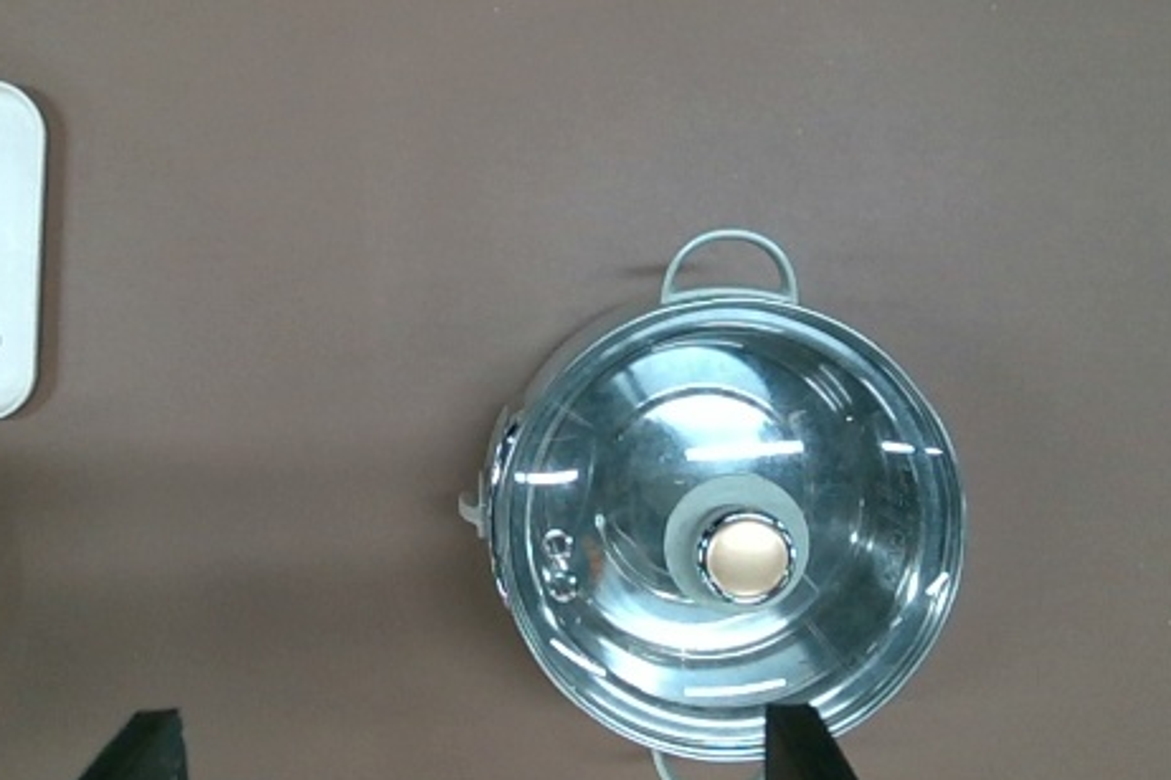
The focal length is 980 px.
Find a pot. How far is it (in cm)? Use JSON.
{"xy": [733, 548], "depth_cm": 46.7}
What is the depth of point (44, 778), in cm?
65.5
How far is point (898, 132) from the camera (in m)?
0.627
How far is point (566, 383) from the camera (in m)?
0.529
